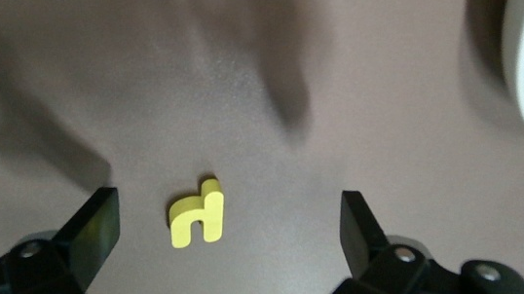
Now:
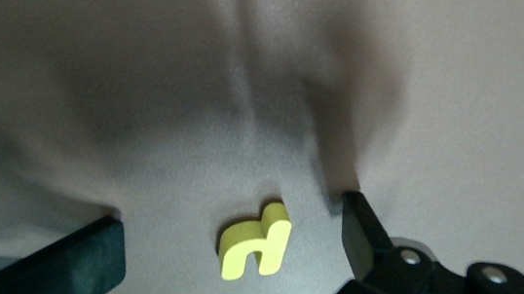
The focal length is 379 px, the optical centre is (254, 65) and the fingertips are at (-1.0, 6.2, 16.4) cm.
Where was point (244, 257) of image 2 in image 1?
[189, 226]
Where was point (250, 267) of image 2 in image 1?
[196, 235]
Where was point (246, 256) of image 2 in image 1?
[190, 225]
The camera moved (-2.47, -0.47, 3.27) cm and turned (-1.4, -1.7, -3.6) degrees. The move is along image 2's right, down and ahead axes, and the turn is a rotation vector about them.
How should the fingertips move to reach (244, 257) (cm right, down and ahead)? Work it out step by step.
Match in image 1: (189, 226)
Lens distortion: small
With the camera's turn undone = (189, 226) rotated by (1.4, 1.7, 3.6) degrees = (192, 210)
Parallax in x = 192 - 244 = -52 px
Pixels from centre = 192 - 254 = -62 px
Depth = (focal length * move right - pixels from centre * move ahead) / parallax = (379 * (-2.47) - (-62) * 3.27) / (-52) = (-936.13 - (-202.74)) / (-52) = -733.39 / (-52) = 14.1 cm
Right of the camera = (x - centre x) * depth / focal length = (244 - 254) * 14.1 / 379 = -0.4 cm
Down from the camera = (y - centre y) * depth / focal length = (257 - 65) * 14.1 / 379 = 7.1 cm
Offset = (right, down, depth) - fingertips = (-0.4, 7.1, 14.1) - (-1.0, 6.2, 16.4) = (0.6, 0.9, -2.3) cm
Between the fingers? yes
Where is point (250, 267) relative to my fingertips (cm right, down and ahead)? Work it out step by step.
Match in image 1: (196, 235)
Lens distortion: small
With the camera's turn undone = (196, 235) rotated by (1.4, 1.7, 3.6) degrees = (198, 220)
Parallax in x = 198 - 250 = -52 px
Pixels from centre = 198 - 254 = -56 px
Depth = (focal length * move right - pixels from centre * move ahead) / parallax = (379 * (-2.47) - (-56) * 3.27) / (-52) = (-936.13 - (-183.12)) / (-52) = -753.01 / (-52) = 14.5 cm
Right of the camera = (x - centre x) * depth / focal length = (250 - 254) * 14.5 / 379 = -0.2 cm
Down from the camera = (y - centre y) * depth / focal length = (267 - 65) * 14.5 / 379 = 7.7 cm
Offset = (right, down, depth) - fingertips = (-0.2, 7.7, 14.5) - (-1.0, 6.2, 16.4) = (0.8, 1.5, -1.9) cm
Between the fingers? maybe
